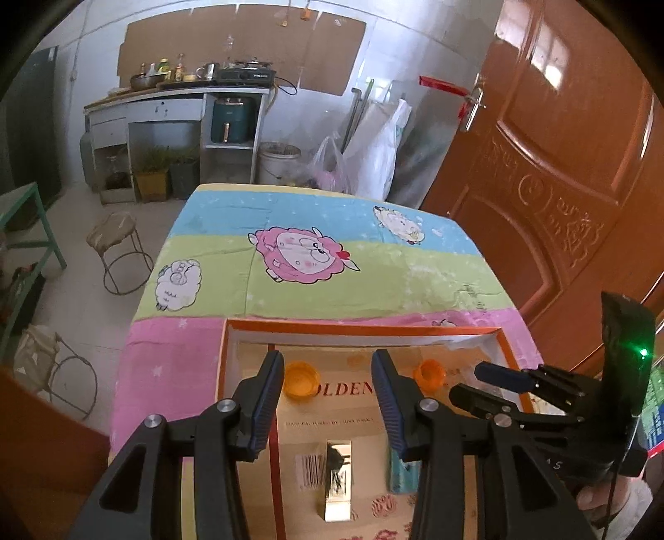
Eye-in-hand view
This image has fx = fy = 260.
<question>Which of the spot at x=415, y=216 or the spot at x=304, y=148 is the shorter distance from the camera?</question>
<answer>the spot at x=415, y=216</answer>
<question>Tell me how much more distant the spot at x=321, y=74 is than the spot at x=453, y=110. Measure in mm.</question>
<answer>275 mm</answer>
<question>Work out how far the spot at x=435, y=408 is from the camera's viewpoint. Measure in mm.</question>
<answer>74 mm</answer>
